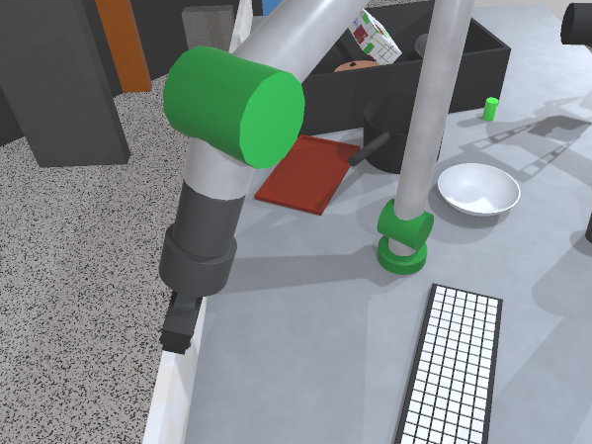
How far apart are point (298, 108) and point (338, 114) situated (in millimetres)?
1001

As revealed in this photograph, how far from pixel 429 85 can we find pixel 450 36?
0.080 metres

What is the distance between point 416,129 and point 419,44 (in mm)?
902

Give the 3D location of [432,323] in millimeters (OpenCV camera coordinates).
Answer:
(243, 181, 914)

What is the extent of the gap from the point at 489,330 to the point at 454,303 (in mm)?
80

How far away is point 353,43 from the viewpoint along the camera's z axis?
5.501 ft

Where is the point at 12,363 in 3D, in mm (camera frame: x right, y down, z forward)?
(-1102, 550, 2044)

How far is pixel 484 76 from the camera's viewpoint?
1.405m

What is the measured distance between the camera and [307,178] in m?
1.266

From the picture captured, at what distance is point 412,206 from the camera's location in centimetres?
93.9

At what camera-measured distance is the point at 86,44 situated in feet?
8.273

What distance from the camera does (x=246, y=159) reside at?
1.254 feet

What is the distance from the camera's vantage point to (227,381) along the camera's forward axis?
87.2 cm

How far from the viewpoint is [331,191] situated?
121.1 centimetres

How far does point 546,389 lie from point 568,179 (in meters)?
0.591

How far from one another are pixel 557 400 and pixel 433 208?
48.6 centimetres

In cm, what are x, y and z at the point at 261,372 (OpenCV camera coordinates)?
(-5.8, 25.5, 88.1)

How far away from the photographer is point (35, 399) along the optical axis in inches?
75.74
